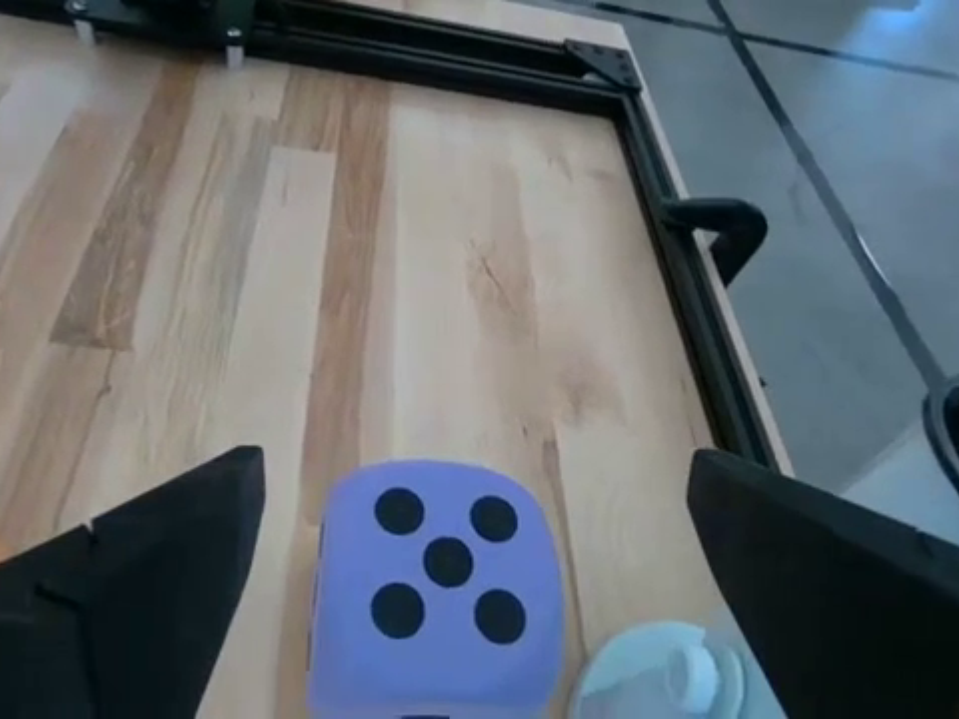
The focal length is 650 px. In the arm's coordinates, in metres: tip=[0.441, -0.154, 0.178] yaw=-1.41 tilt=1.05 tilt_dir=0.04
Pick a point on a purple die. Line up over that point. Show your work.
Purple die: at (448, 588)
Spot straight below the gripper: (380, 649)
Gap right in the picture ≈ 0.021 m
Gap up in the picture ≈ 0.019 m
Picture right, in the arm's axes = (cos(yaw), sin(yaw)) = (cos(-1.41), sin(-1.41)) = (0.160, -0.987)
Picture up, in the arm's axes = (-sin(yaw), cos(yaw)) = (0.987, 0.160)
Move = gap right * picture right + gap up * picture up = 0.021 * (0.160, -0.987) + 0.019 * (0.987, 0.160) = (0.022, -0.018) m
New position = tip + move = (0.441, -0.154) + (0.022, -0.018) = (0.463, -0.172) m
Length of the move = sqrt(0.022^2 + (-0.018)^2) = 0.028 m
Lined up before moving (within 0.02 m)? 0.028 >= 0.02, so no
